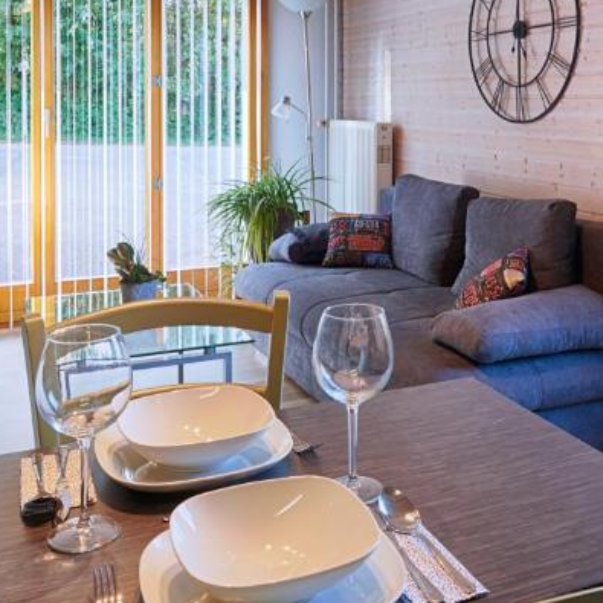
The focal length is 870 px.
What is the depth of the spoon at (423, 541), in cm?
104.6
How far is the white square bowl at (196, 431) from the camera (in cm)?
124.0
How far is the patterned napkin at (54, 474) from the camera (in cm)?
114.4
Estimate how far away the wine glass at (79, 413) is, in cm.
103.7
